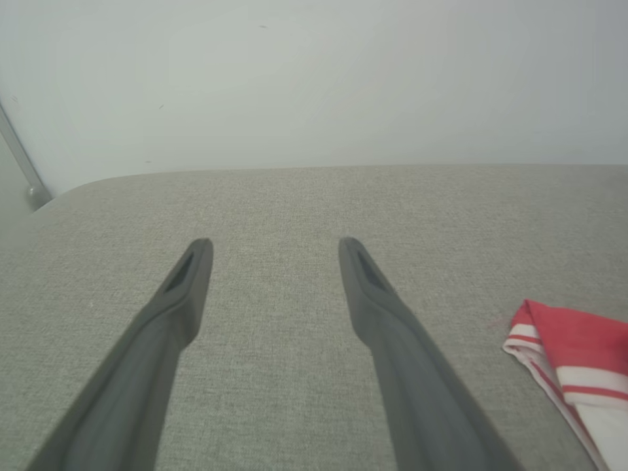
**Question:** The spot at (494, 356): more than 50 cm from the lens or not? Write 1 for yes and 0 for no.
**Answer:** 0

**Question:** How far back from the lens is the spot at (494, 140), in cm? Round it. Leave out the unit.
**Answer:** 62

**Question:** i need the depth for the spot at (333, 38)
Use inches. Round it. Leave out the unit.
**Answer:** 20

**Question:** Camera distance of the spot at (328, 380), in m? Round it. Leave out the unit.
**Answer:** 0.19

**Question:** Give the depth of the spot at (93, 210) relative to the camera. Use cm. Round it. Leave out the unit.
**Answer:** 36

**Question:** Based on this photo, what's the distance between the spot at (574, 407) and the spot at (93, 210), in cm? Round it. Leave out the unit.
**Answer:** 46

